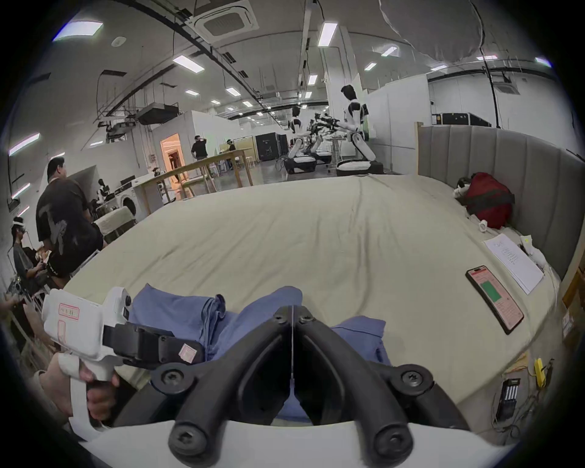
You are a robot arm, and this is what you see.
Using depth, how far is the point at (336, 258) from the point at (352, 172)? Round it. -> about 7 feet
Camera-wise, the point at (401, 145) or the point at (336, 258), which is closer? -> the point at (336, 258)
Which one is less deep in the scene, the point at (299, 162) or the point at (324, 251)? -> the point at (324, 251)
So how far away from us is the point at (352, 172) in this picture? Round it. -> about 7 feet
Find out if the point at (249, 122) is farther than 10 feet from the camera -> yep
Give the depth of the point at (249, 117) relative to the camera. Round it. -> about 22 feet
